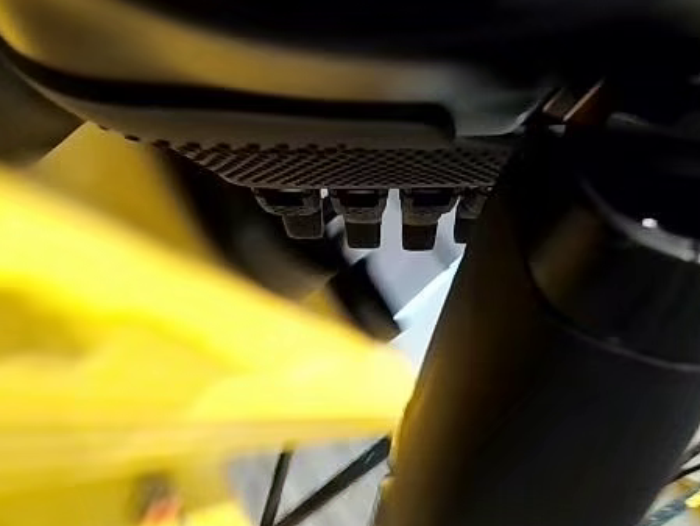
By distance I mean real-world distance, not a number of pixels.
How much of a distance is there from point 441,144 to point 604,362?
0.125ft

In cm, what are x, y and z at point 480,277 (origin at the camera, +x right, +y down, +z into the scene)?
(2.0, 0.2, 7.1)

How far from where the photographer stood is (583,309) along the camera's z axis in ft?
0.194

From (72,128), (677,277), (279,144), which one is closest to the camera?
(677,277)

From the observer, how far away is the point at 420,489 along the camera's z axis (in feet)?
0.274

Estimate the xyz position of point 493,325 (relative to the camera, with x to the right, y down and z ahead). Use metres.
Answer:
(0.021, 0.010, 0.069)

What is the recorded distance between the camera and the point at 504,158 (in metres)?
0.075

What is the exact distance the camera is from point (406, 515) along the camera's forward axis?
0.088 m

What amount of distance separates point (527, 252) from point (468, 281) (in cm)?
1.2

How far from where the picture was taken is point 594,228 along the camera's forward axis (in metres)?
0.055

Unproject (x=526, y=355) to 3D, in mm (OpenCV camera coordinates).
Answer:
(25, 13, 65)

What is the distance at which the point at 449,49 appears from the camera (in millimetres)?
55

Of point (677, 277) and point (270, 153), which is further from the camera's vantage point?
point (270, 153)

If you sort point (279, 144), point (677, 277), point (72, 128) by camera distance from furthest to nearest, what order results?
point (72, 128)
point (279, 144)
point (677, 277)

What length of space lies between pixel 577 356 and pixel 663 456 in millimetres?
25

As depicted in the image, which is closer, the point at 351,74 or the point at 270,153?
the point at 351,74

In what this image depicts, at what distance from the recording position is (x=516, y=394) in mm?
68

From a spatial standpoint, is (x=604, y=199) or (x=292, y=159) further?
(x=292, y=159)

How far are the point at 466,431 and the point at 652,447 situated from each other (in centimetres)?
2.8

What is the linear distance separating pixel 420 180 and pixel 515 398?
44 mm

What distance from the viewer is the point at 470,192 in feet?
0.388

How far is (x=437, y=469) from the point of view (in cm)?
8.0
